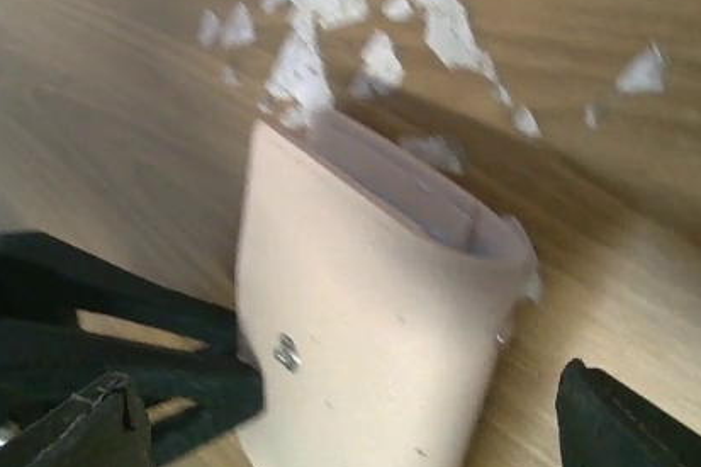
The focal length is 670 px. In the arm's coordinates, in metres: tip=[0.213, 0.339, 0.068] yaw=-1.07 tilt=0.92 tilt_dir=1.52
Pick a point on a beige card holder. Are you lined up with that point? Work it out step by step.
Beige card holder: pixel (384, 279)
Where the gripper would land if lowered straight down: (558, 338)
Gap right in the picture ≈ -0.022 m
Gap up in the picture ≈ 0.013 m
Picture right, in the arm's axes = (cos(yaw), sin(yaw)) = (cos(-1.07), sin(-1.07)) = (0.480, -0.877)
Picture up, in the arm's axes = (-sin(yaw), cos(yaw)) = (0.877, 0.480)
Move = gap right * picture right + gap up * picture up = -0.022 * (0.480, -0.877) + 0.013 * (0.877, 0.480) = (0.001, 0.026) m
Target = tip + move = (0.213, 0.339) + (0.001, 0.026) = (0.214, 0.365) m
Distance to move = sqrt(0.001^2 + 0.026^2) = 0.026 m
Lined up (within 0.02 m)? 0.026 >= 0.02, so no
